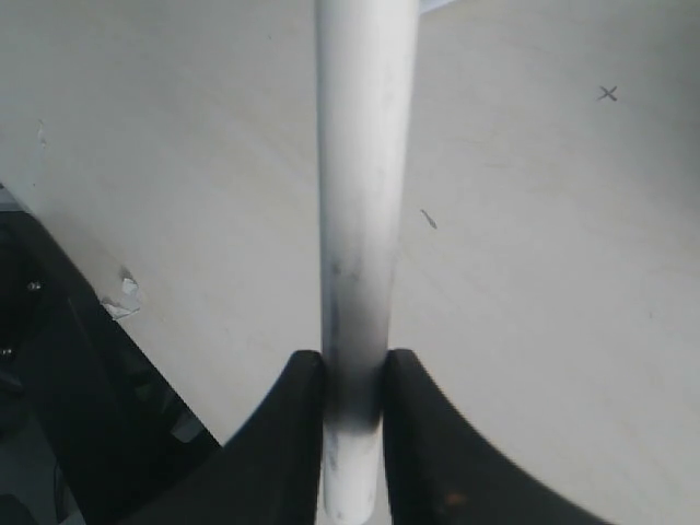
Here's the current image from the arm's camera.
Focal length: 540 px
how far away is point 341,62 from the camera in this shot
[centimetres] around 8.1 centimetres
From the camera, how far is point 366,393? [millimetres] around 112 millimetres
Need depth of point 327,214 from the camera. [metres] around 0.095 metres
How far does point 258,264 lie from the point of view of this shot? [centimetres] around 35.7 centimetres
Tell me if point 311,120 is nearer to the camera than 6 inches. nope
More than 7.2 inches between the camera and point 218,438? yep
